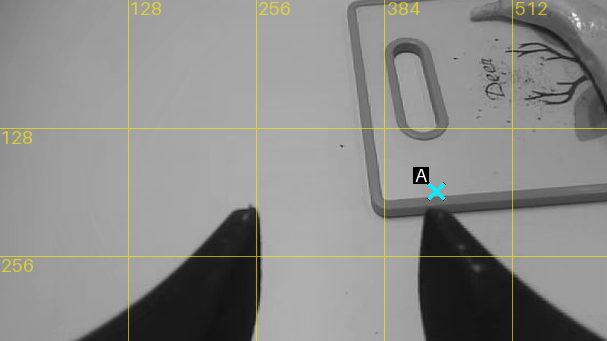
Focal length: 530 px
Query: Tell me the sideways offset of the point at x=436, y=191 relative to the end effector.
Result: 2.8 inches right to line up with the point at x=436, y=191.
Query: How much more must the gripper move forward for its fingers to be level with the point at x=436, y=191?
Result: The point at x=436, y=191 is 9.1 inches ahead.
